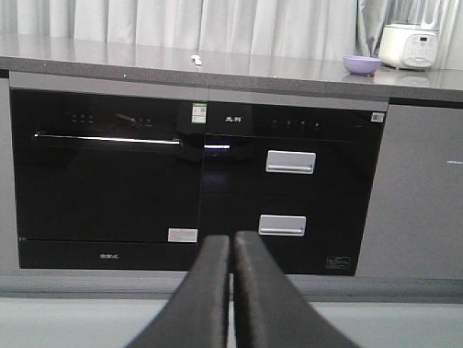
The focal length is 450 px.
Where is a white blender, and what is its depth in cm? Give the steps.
Location: (409, 44)
Edge pixels: (386, 18), (439, 27)
Apparent span = sqrt((439 - 386)**2 + (27 - 18)**2) = 54 px
Physical span ~ 23.4 cm
Depth = focal length * physical span / apparent span = 450 * 23.4 / 54 = 195.0 cm
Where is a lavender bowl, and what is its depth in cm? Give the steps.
Location: (358, 64)
Edge pixels: (344, 64), (380, 64)
Apparent span = 380 - 344 = 36 px
Physical span ~ 11.9 cm
Depth = focal length * physical span / apparent span = 450 * 11.9 / 36 = 148.8 cm
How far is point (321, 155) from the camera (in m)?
1.513
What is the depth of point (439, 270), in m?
1.711
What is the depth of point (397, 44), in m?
1.863
